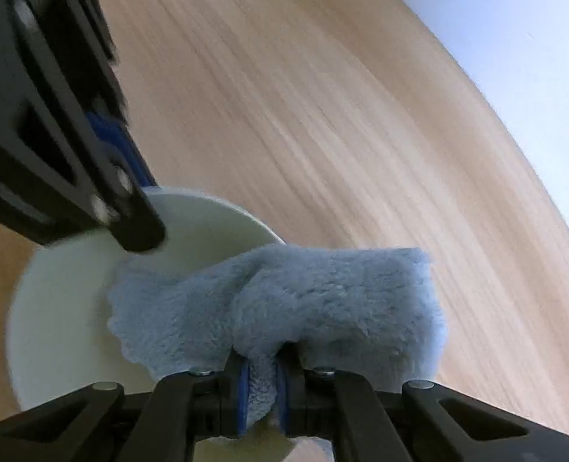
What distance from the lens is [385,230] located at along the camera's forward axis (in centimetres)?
23.2

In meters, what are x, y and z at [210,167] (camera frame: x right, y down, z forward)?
(-0.035, -0.031, 0.207)

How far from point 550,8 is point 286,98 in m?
0.28

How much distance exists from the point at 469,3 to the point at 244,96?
0.952ft

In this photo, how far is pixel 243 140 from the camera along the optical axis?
0.22 meters

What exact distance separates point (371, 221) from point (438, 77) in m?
0.15

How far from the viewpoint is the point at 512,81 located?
35.4 centimetres

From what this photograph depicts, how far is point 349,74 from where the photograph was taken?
0.880 feet

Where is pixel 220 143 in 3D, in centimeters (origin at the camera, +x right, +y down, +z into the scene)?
(-3.1, -4.4, 21.4)

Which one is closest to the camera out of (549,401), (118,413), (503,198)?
(118,413)

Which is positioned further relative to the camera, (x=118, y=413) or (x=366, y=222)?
(x=366, y=222)

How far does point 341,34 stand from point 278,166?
0.416 ft

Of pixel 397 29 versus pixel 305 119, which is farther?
pixel 397 29

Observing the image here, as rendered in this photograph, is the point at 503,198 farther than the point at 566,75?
No

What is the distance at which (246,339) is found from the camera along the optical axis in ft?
0.39

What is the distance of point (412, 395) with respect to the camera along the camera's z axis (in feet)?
0.28

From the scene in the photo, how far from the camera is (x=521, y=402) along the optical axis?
0.746ft

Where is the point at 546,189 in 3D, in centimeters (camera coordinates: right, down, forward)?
(21.5, -3.6, 31.2)

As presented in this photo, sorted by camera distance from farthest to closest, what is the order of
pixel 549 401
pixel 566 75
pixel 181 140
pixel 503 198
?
pixel 566 75, pixel 503 198, pixel 549 401, pixel 181 140

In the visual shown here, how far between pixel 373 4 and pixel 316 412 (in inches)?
12.64

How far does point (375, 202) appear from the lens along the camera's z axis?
0.776 ft

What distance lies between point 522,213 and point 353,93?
0.494ft

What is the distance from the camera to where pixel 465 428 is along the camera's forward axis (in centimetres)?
7.4
